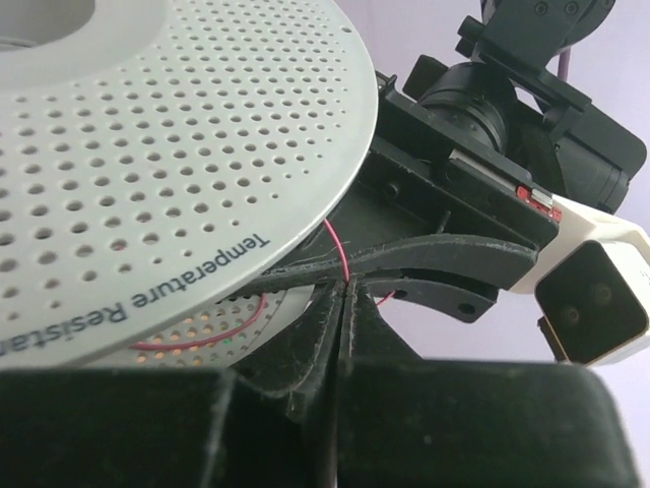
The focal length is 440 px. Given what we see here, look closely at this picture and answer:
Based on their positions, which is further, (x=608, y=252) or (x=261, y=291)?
(x=608, y=252)

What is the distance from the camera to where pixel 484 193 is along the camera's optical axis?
159 millimetres

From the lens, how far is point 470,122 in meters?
0.200

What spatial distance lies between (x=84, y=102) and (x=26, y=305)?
0.042 metres

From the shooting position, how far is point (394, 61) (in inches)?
24.56

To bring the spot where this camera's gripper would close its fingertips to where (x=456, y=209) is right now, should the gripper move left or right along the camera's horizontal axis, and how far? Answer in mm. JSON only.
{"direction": "right", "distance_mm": 44}

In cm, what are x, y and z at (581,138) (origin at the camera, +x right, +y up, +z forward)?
(13.7, 5.6, 22.2)

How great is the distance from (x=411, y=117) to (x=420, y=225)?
0.042 metres

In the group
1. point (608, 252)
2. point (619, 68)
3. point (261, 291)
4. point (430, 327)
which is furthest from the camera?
point (430, 327)

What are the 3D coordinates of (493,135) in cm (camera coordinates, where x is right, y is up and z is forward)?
(8.1, 5.2, 20.4)

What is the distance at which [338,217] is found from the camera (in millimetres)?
160

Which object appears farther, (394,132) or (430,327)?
(430,327)

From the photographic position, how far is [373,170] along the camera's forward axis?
16.8 cm

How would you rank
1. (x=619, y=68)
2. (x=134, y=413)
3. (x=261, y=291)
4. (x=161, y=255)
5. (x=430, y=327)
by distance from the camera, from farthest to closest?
(x=430, y=327) > (x=619, y=68) > (x=261, y=291) > (x=161, y=255) > (x=134, y=413)

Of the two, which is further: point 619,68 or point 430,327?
point 430,327

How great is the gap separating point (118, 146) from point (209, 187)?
0.017m

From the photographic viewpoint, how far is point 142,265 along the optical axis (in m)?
0.064

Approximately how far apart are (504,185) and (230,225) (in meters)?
0.122

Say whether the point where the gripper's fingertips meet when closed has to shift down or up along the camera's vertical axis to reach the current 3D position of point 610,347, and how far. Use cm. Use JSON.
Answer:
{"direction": "down", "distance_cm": 2.2}

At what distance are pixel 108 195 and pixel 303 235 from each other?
0.032 metres

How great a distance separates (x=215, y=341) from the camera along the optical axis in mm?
131

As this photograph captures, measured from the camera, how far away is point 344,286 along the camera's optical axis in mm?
140

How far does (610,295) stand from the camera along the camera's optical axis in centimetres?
15.8

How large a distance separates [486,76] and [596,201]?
3.55 inches

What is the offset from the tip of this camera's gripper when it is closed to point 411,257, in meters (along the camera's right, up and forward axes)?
(0.025, 0.012, 0.004)

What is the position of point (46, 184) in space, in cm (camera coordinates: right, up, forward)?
(-4.2, 0.9, 6.9)

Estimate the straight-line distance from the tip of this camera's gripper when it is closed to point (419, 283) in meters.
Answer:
0.037
